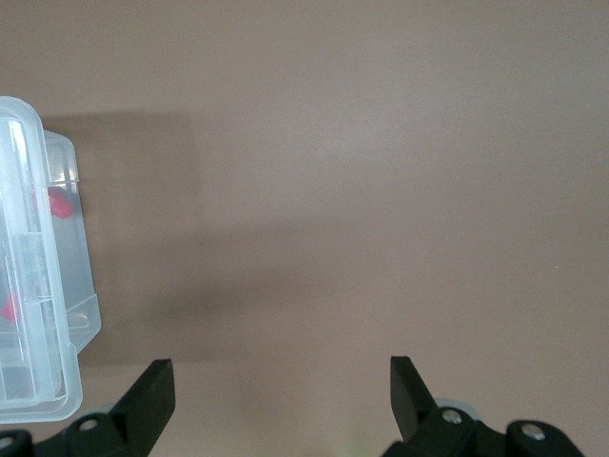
the spot at (363, 361) observed depth (centimeters): 64.1
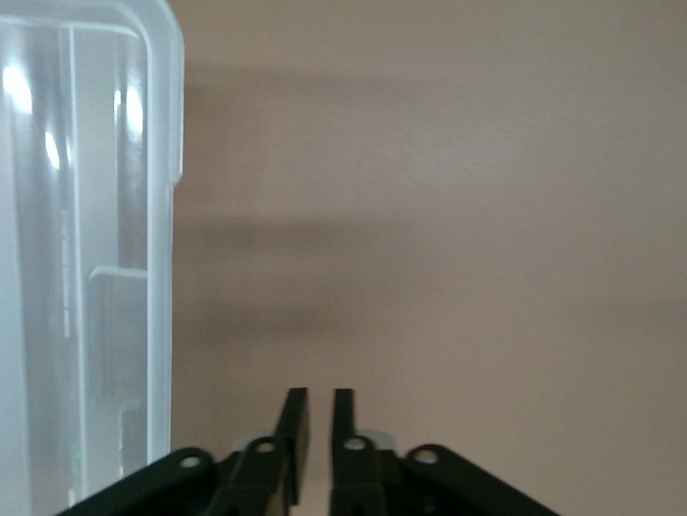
the spot at (594, 241) observed depth (centimeters): 39.1
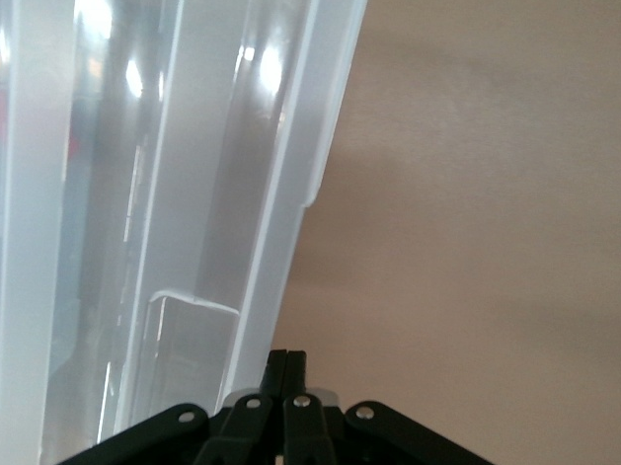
the spot at (6, 342) observed depth (centimeters): 21.2
